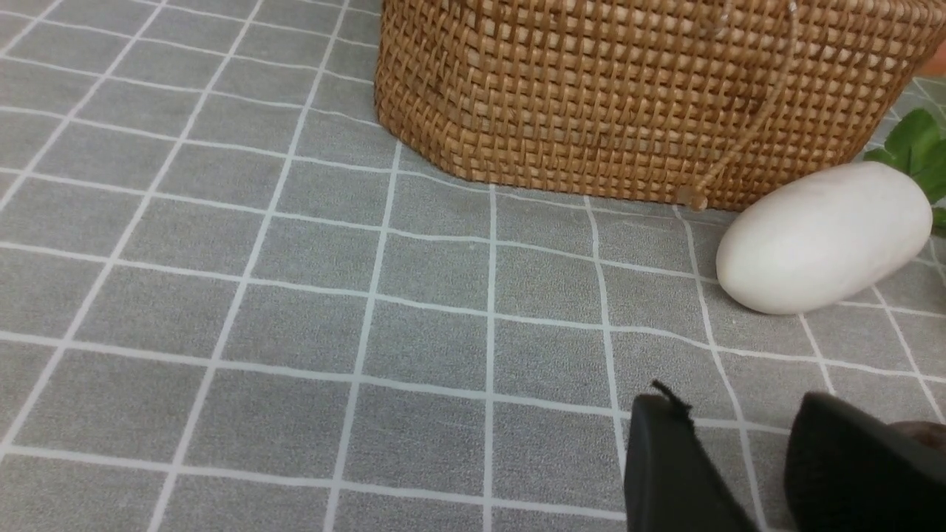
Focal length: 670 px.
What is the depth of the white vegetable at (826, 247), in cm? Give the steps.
Real size ≈ 5.6 cm
Endpoints: (796, 180), (848, 296)
Size in the image = √((848 - 796)² + (296 - 180)²) = 127 px
Distance from the camera = focal length · real size / size in the image = 670 · 5.6 / 127 = 29.5 cm
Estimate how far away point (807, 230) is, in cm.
28.0
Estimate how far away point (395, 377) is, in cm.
24.1
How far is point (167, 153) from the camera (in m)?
0.298
